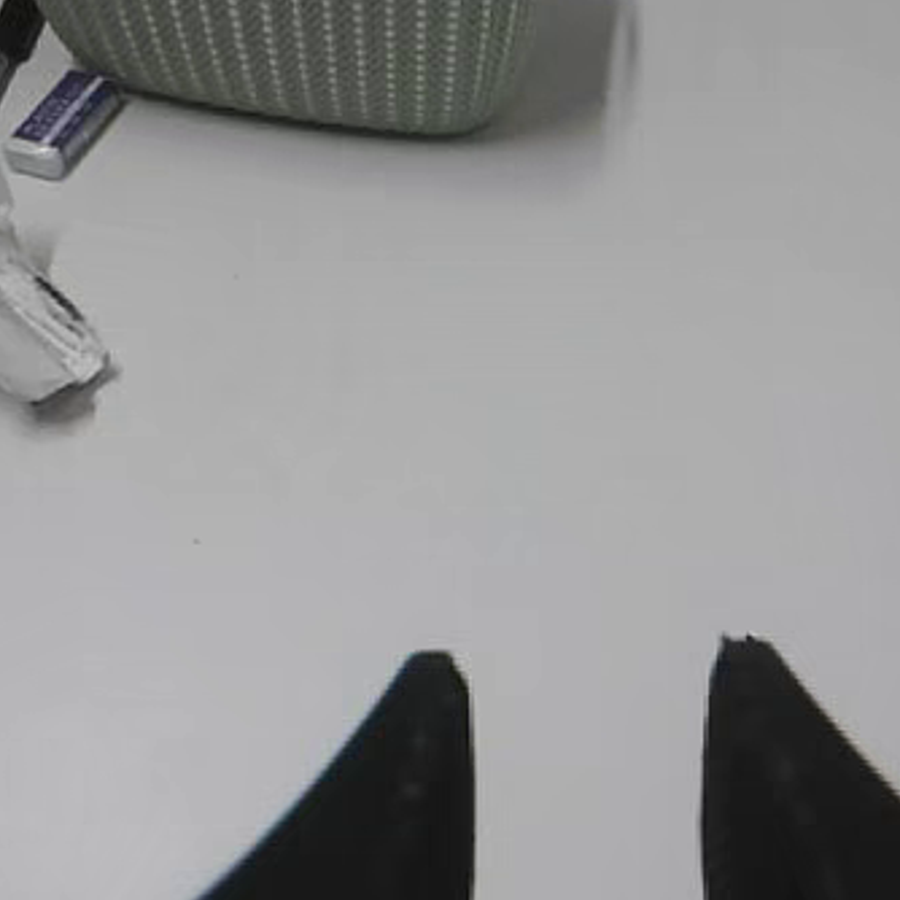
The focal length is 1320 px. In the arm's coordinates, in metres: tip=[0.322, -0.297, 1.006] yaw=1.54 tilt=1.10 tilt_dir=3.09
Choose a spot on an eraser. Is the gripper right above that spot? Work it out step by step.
Eraser: at (76, 111)
Going straight down, the gripper lands: below the image
Offset right in the image ≈ -0.175 m
Offset up in the image ≈ 0.356 m
Image right, in the arm's axes = (cos(yaw), sin(yaw)) = (cos(1.54), sin(1.54)) = (0.031, 1.000)
Image up, in the arm's axes = (-sin(yaw), cos(yaw)) = (-1.000, 0.031)
Move = offset right * image right + offset up * image up = -0.175 * (0.031, 1.000) + 0.356 * (-1.000, 0.031) = (-0.361, -0.164) m
New position = tip + move = (0.322, -0.297) + (-0.361, -0.164) = (-0.039, -0.461) m
Distance to move = sqrt((-0.361)^2 + (-0.164)^2) = 0.397 m
Lined up (within 0.02 m)? 0.397 >= 0.02, so no
